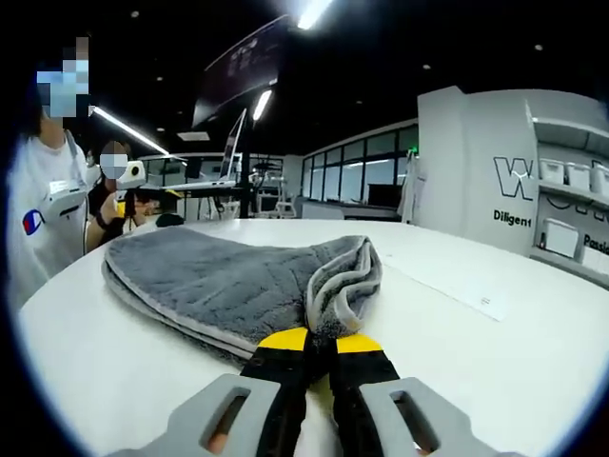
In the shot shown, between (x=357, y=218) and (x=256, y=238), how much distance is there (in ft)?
6.770

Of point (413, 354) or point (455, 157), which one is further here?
point (455, 157)

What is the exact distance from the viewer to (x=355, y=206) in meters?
2.555

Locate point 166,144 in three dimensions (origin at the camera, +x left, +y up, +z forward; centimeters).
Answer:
(446.7, 279.5, 421.5)

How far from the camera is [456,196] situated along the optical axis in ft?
6.435

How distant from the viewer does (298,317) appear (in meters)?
0.109

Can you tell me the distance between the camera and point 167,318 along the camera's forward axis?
4.10 inches

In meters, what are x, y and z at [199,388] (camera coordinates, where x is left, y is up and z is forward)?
(0.065, -0.083, 0.073)

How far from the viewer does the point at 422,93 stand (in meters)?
2.086

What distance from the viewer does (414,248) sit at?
0.452m

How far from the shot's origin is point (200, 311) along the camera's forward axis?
0.349 ft

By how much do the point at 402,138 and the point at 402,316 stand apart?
416.3 cm

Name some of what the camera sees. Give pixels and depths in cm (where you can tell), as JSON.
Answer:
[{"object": "white shirt", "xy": [43, 228]}, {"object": "towel", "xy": [219, 286], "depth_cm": 13.6}]

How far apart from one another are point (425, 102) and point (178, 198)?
3.164 meters

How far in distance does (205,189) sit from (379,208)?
7.598 ft

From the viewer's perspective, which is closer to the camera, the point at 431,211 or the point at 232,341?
the point at 232,341

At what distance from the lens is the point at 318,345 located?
0.090 m

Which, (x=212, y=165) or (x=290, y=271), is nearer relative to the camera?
(x=290, y=271)
